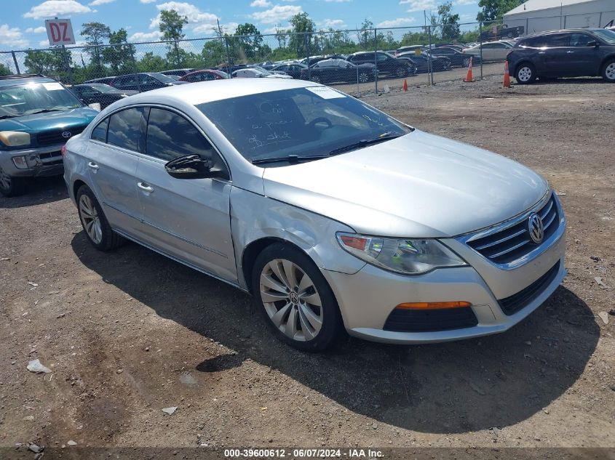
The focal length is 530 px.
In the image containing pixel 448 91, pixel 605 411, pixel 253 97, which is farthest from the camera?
pixel 448 91

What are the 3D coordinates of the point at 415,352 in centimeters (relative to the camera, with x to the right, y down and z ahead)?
(70, 78, 341)

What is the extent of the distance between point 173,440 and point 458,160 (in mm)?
2595

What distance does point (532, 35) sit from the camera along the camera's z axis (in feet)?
60.2

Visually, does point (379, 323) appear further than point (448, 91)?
No

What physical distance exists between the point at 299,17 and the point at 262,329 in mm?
65770

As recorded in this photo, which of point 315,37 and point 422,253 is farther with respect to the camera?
point 315,37

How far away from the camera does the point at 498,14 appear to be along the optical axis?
77.6 metres

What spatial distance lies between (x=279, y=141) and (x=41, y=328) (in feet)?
7.83

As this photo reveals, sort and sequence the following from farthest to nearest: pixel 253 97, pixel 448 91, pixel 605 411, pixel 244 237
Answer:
pixel 448 91 > pixel 253 97 > pixel 244 237 > pixel 605 411

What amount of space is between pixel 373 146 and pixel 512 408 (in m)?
2.07

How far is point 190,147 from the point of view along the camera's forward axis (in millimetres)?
4043

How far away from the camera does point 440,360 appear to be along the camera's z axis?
10.9ft

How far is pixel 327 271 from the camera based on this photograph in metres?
3.04

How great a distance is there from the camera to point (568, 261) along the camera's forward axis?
4441 millimetres

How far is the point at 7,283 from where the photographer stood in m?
5.17

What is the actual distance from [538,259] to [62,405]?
9.82ft

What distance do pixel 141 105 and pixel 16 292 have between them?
6.88 feet

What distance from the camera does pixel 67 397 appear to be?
10.9 feet

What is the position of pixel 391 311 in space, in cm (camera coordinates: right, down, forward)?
(46, 45, 296)

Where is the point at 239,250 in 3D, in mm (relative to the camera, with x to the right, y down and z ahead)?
(-467, 139, 3629)

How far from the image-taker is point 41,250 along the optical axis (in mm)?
5973

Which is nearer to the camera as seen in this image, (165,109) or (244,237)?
(244,237)
